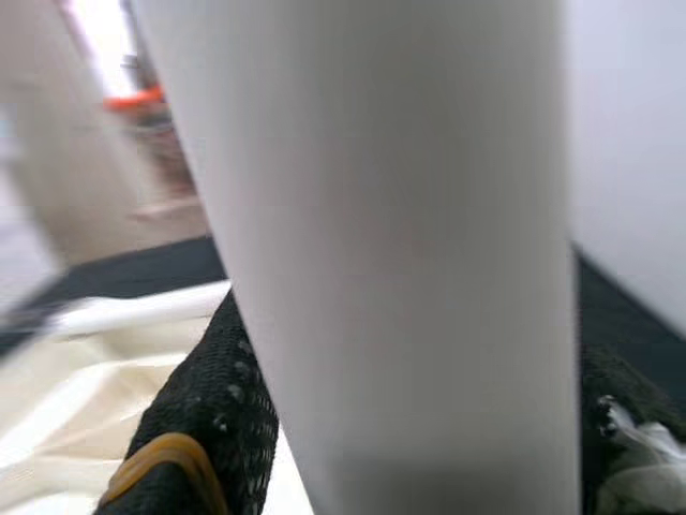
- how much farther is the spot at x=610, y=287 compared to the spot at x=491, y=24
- The difference in camera distance, the spot at x=610, y=287 minus the spot at x=491, y=24, is 34.8 centimetres.
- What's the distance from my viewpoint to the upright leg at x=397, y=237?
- The upright leg at x=397, y=237 sits 5.1 centimetres from the camera.
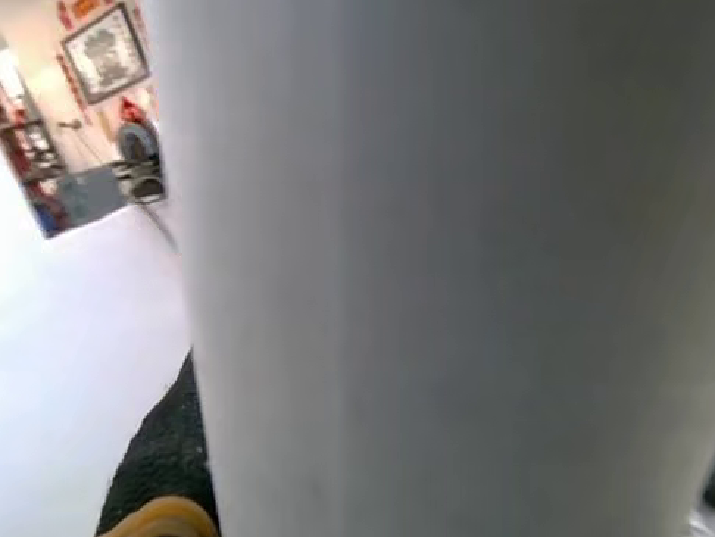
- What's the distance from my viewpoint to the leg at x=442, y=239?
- The leg at x=442, y=239 sits 5.0 centimetres from the camera.
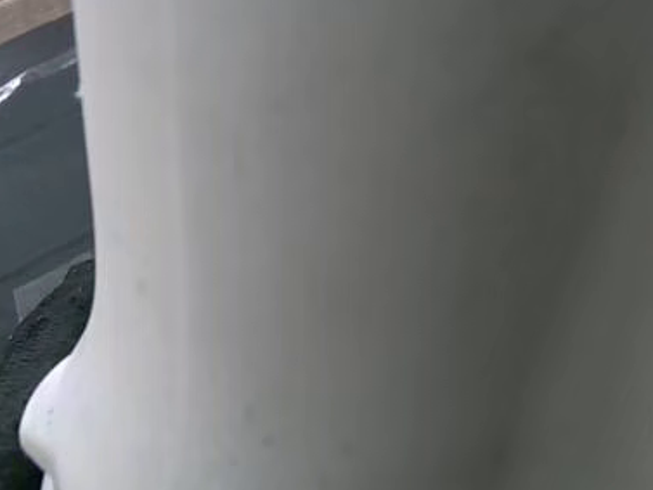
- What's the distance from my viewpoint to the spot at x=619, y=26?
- The spot at x=619, y=26 sits 4.5 centimetres from the camera.
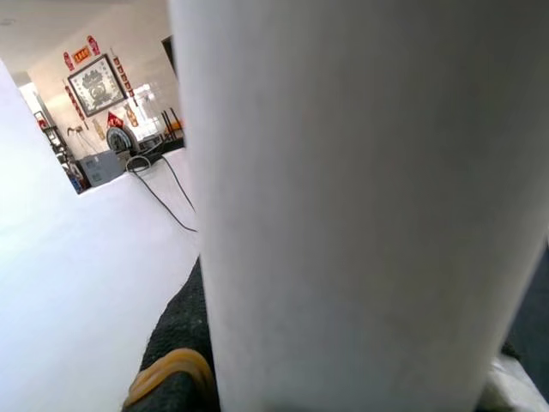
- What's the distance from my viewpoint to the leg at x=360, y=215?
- The leg at x=360, y=215 sits 5.0 centimetres from the camera.
